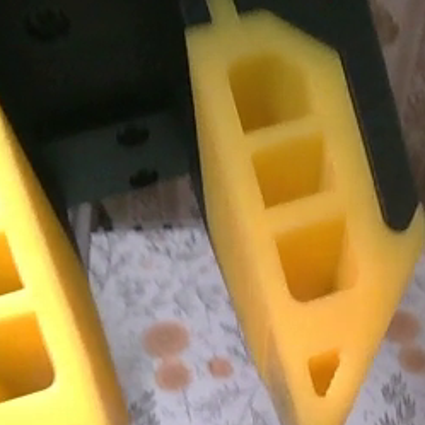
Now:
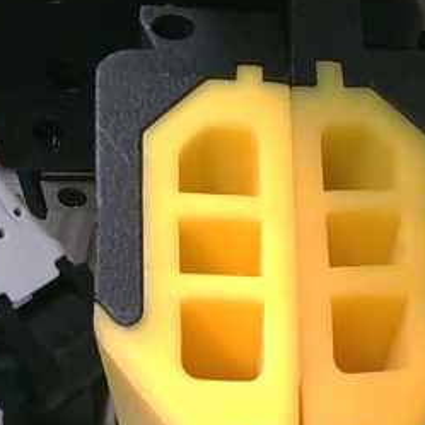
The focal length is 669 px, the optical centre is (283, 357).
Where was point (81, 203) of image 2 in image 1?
moved
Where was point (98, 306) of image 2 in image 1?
moved
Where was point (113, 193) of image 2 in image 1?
moved
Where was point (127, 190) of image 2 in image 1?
moved
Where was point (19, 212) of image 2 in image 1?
out of view
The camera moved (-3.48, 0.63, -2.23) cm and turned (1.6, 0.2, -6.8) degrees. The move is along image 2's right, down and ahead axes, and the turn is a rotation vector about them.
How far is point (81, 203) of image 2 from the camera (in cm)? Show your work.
In image 1: it moved, so can't triangulate
Depth by eye ≈ 14.7 cm
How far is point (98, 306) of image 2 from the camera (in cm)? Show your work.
In image 1: it moved, so can't triangulate
Depth by eye ≈ 8.2 cm
